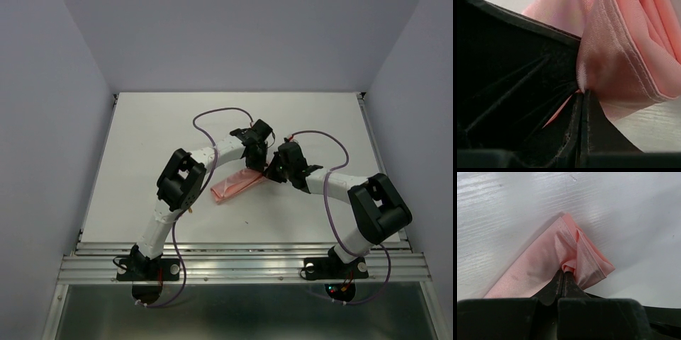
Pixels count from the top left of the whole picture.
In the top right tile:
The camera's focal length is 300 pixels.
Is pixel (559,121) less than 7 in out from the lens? Yes.
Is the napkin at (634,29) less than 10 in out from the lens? Yes.
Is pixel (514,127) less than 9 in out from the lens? Yes.
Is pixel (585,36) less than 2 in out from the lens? No.
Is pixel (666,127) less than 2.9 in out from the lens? No.
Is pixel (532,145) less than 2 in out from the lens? No.
